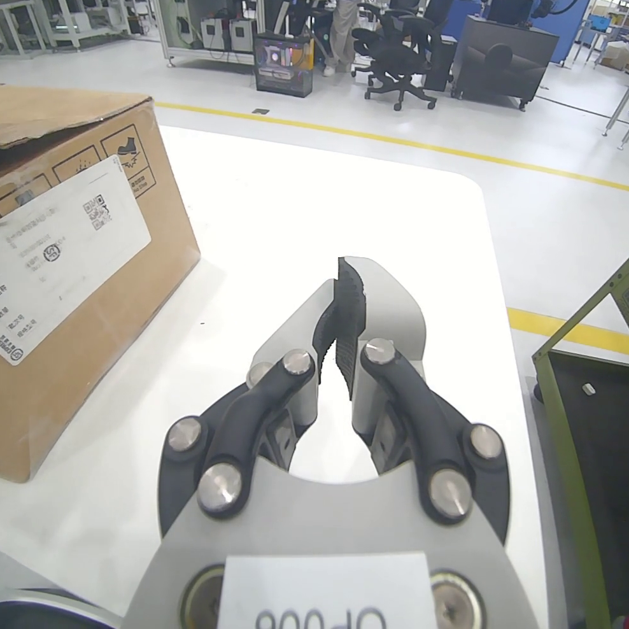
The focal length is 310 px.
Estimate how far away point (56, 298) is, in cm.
19.5
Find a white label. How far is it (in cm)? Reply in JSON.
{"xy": [20, 275], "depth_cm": 17.0}
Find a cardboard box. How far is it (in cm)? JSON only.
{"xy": [91, 265], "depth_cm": 21.6}
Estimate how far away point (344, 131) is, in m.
2.333
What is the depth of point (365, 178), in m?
0.500
